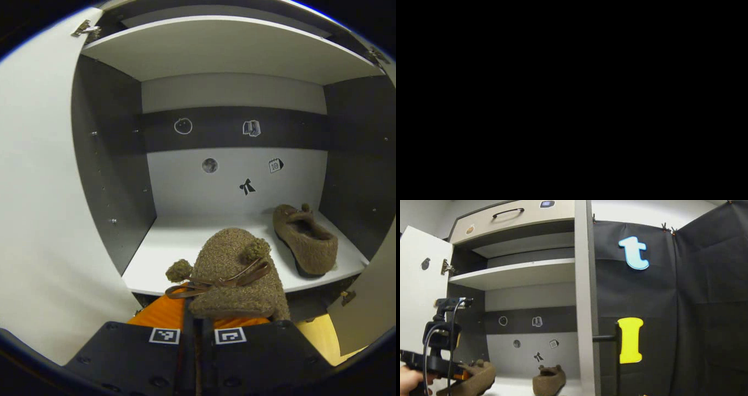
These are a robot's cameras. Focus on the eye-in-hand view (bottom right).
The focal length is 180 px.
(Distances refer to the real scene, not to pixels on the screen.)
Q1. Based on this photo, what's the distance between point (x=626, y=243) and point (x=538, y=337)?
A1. 35.4 inches

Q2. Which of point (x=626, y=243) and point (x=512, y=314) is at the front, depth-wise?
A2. point (x=512, y=314)

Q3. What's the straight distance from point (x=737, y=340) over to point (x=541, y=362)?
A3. 38.0 inches

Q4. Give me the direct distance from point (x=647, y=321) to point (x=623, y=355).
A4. 11.7 inches

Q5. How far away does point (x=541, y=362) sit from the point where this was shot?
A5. 28.5 inches

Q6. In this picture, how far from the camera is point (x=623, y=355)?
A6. 39.5 inches

